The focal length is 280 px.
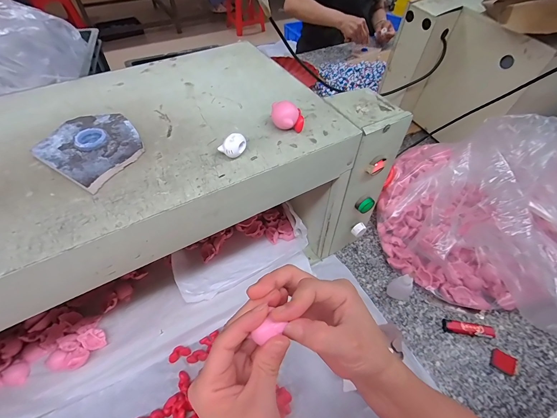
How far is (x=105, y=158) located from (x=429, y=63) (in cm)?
70.5

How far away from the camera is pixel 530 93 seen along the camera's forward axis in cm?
86.3

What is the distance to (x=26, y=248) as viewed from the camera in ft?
0.716

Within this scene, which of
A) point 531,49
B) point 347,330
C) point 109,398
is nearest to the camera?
point 347,330

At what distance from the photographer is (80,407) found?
39.0cm

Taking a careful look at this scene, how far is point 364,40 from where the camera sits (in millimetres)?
1073

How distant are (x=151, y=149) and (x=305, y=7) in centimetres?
104.8

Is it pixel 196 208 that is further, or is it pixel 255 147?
pixel 255 147

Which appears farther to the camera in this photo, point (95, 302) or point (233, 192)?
point (95, 302)

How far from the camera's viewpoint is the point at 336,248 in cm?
54.6

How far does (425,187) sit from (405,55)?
1.177 feet

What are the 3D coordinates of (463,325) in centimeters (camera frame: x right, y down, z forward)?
(29.9, 18.7, 45.7)

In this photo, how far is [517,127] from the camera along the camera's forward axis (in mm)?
454

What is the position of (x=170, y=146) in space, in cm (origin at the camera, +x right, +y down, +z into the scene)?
(-11.3, -6.6, 29.6)

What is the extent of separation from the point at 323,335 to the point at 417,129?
773 millimetres

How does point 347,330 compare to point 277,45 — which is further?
point 277,45

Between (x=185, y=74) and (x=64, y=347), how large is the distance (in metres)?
0.427

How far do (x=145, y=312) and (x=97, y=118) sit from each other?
0.302 metres

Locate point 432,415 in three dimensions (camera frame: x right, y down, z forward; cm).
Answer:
(14.3, 19.3, 26.4)

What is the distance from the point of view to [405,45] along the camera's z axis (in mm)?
662

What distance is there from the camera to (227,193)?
27.0 cm

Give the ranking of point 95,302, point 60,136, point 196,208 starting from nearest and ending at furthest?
1. point 196,208
2. point 60,136
3. point 95,302

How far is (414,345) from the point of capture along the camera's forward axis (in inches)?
17.63
